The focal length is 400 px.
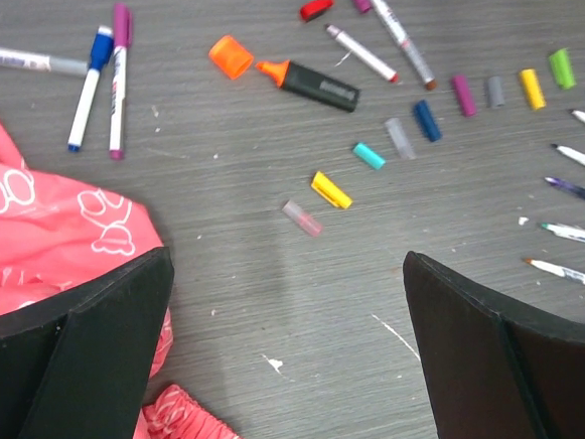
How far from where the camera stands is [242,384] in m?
0.335

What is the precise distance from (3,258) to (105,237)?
0.231 feet

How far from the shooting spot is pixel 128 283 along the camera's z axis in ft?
0.355

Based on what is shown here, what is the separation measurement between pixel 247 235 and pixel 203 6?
21.9cm

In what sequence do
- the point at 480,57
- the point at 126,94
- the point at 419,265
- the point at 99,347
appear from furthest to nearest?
the point at 480,57
the point at 126,94
the point at 419,265
the point at 99,347

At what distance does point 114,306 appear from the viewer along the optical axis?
0.329ft

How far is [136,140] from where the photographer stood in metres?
0.342

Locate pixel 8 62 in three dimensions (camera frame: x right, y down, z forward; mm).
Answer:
(-240, -132, 328)

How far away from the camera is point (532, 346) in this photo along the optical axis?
0.071 metres

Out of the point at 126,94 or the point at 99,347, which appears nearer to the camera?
the point at 99,347

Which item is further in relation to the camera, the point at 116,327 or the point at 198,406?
the point at 198,406

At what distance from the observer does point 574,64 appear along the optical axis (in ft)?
1.389

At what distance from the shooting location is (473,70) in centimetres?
40.3

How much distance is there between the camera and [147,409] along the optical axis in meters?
0.311

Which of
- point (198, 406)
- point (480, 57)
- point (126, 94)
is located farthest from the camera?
point (480, 57)

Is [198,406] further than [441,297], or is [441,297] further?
[198,406]

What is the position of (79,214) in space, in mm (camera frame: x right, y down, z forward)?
(-165, -4, 302)

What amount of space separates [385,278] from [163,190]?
0.213m

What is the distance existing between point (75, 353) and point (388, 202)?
32.3 centimetres

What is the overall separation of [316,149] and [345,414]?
238mm

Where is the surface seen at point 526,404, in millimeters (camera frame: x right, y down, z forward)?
(43, 34, 72)

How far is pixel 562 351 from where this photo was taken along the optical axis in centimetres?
6.3

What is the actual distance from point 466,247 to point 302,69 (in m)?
0.229
